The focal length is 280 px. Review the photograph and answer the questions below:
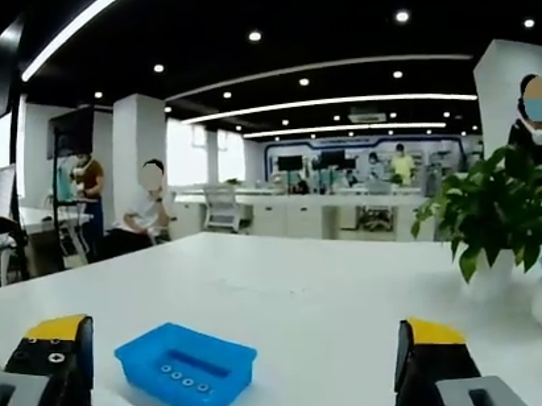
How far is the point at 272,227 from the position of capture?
286.1 cm

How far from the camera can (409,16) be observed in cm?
212.9

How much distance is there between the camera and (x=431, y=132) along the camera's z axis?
4.564 m

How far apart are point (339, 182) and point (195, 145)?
8.827 ft

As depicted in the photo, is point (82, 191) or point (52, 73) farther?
point (52, 73)

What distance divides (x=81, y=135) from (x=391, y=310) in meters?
2.039

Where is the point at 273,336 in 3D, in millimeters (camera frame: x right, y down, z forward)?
(9, 241, 463)

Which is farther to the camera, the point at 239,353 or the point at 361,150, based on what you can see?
the point at 361,150

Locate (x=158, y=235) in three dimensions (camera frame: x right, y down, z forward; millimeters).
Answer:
(-946, 286, 2229)

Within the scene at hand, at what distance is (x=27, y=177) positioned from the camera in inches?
115.97

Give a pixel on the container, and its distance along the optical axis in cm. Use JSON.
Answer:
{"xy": [162, 392], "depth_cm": 27.0}

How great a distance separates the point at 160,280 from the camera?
72.2 centimetres

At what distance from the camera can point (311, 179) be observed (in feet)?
16.506

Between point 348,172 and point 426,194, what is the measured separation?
2108mm

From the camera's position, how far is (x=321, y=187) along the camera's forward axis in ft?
16.311

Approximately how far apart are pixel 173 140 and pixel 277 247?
14.033 feet

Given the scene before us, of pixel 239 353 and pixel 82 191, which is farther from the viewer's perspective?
pixel 82 191

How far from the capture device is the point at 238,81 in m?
3.805
